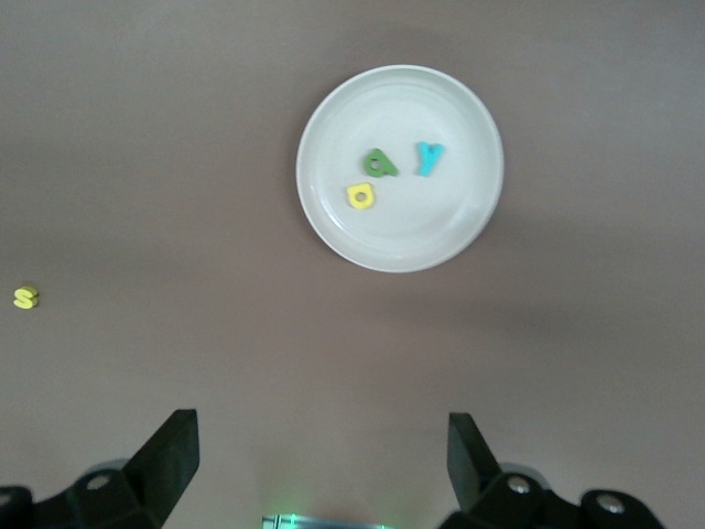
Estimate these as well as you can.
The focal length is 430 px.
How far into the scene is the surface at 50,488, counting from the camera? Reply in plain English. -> Its depth is about 23.2 inches.
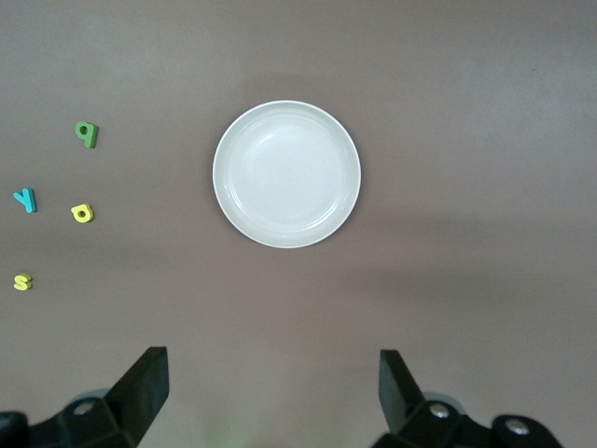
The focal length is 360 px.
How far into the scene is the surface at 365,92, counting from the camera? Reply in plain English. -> Its depth is about 18.8 inches.
